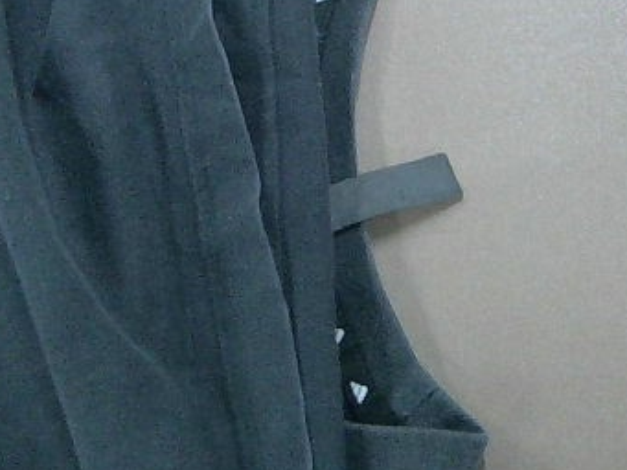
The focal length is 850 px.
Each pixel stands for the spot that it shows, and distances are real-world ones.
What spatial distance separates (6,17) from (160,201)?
94mm

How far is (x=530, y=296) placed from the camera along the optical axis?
0.812ft

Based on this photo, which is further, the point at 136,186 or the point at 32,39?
the point at 32,39

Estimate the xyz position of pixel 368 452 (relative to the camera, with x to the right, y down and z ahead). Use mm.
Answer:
(15, 59, 238)

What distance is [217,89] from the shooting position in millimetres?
278

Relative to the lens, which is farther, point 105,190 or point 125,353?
point 105,190

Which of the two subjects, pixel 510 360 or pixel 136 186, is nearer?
pixel 510 360

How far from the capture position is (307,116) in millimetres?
271

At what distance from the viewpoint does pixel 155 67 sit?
28.8 centimetres

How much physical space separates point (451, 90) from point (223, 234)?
0.282 feet

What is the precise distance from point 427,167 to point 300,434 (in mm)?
89

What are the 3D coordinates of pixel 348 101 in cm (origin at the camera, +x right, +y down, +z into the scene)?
(1.1, -4.3, 27.3)

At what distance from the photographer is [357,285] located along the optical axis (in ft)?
0.840

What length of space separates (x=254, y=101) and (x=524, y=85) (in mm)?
87

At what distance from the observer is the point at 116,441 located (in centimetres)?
25.2

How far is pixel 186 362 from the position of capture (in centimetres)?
25.9

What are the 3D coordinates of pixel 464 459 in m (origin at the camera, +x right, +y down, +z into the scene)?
(0.040, 0.060, 0.232)

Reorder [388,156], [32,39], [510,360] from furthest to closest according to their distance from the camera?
[32,39] > [388,156] > [510,360]

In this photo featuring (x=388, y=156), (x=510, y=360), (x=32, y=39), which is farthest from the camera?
(x=32, y=39)

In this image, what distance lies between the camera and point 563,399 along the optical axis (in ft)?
0.782

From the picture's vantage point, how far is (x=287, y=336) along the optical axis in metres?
0.250
